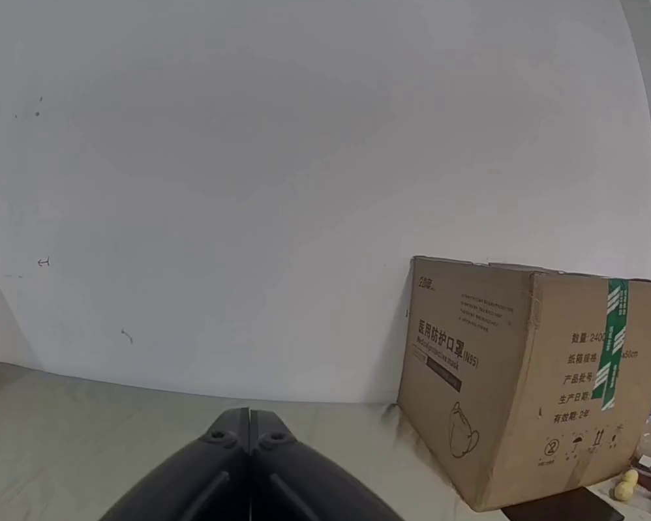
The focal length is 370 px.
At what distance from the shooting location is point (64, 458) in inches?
23.22

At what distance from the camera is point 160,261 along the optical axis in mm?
1093

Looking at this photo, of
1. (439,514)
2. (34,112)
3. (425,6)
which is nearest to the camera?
(439,514)

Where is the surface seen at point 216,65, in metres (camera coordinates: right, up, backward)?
(-0.337, 0.655, -1.089)

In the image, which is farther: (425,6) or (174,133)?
(425,6)

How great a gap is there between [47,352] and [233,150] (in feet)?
3.21

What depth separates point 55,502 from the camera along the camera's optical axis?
1.481 ft

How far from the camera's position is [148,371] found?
3.602 feet

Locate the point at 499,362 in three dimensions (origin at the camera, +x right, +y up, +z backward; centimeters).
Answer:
(35.8, -20.0, -69.4)

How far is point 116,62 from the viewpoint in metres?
1.03

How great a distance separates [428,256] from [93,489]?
44.87 inches

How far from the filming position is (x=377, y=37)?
3.809ft

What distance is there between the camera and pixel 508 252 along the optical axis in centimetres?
126.6

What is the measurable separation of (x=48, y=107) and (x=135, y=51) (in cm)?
38.2

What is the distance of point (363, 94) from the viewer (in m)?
1.16

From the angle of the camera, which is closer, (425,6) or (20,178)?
(20,178)

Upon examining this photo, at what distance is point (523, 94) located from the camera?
1246mm

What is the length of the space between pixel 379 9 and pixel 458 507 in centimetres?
149.9

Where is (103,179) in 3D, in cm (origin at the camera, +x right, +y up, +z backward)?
(-72.0, 27.2, -104.8)

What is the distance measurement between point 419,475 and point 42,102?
166.2 centimetres

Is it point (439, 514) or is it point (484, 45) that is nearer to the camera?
point (439, 514)

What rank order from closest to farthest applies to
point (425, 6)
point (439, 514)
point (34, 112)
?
point (439, 514) < point (34, 112) < point (425, 6)

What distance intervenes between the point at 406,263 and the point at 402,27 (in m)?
0.84
